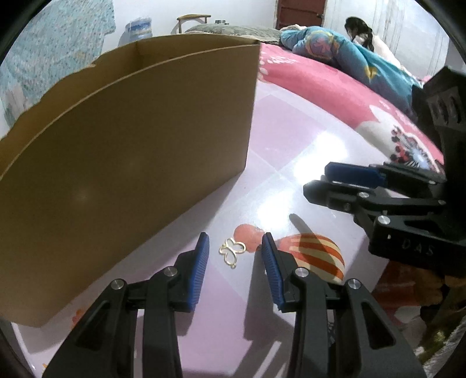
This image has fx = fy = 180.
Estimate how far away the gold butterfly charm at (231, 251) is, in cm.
13.3
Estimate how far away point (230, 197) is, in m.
0.150
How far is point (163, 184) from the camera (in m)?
0.100
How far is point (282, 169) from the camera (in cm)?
16.8
